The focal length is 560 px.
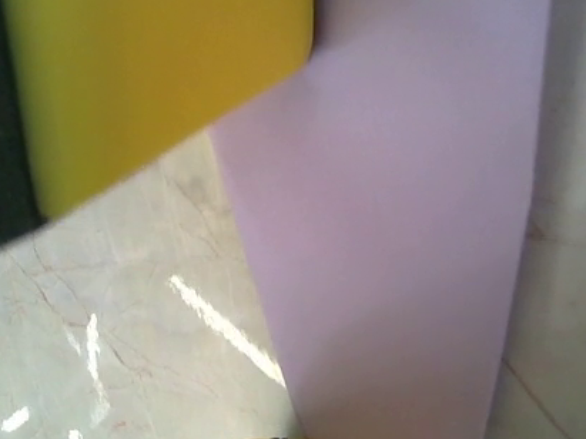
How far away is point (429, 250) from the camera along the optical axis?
0.07 metres

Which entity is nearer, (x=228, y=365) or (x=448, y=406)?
(x=448, y=406)

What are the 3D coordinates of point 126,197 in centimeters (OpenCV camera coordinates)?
(-3.1, -0.4, 10.3)

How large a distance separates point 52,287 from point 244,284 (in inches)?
2.46

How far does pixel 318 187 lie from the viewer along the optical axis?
2.94 inches

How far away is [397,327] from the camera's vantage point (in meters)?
0.07

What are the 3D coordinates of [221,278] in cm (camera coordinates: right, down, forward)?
(-1.2, 1.0, 9.2)

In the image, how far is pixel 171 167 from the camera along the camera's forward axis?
0.306ft

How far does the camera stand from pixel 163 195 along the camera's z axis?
0.316 feet

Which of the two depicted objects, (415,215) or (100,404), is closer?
(415,215)

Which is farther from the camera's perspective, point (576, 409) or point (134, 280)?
point (134, 280)

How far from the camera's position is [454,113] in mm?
62

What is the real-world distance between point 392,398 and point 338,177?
0.03 meters

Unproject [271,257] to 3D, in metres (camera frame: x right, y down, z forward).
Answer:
(-0.003, 0.006, 0.083)

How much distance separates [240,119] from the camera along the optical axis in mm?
80

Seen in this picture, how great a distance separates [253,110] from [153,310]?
4.8 cm

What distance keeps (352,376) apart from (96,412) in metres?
0.08

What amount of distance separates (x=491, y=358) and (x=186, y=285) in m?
0.05

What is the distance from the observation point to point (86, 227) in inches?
4.45

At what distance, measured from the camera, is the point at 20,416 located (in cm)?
16.0

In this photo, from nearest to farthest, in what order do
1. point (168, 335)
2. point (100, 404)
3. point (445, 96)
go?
point (445, 96) < point (168, 335) < point (100, 404)

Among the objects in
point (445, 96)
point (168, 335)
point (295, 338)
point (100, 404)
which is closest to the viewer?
point (445, 96)

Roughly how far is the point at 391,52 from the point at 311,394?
0.05 meters
